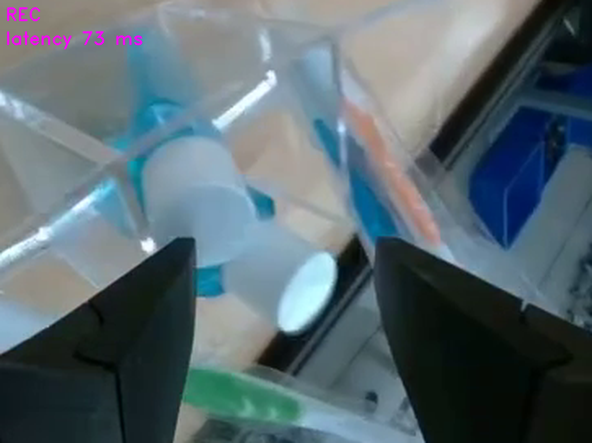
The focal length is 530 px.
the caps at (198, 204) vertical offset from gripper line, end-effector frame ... 9 mm up
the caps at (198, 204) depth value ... 113 mm
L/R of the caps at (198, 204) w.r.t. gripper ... left
